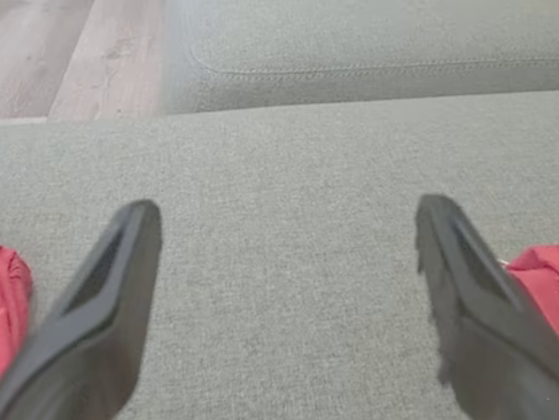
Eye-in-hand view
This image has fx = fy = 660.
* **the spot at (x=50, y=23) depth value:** 71.7 in
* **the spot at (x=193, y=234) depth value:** 13.9 in
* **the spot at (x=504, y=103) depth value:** 19.7 in
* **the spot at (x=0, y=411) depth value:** 2.7 in
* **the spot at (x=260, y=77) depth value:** 26.1 in
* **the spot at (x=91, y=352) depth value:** 3.0 in
